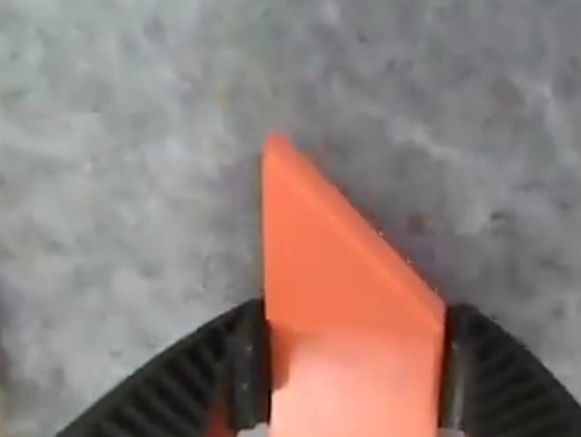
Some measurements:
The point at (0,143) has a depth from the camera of 121mm.
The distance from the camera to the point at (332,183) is 117mm.
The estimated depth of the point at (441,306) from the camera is 111mm.
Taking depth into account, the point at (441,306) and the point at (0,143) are 69mm apart.
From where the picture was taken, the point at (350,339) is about 115mm away.
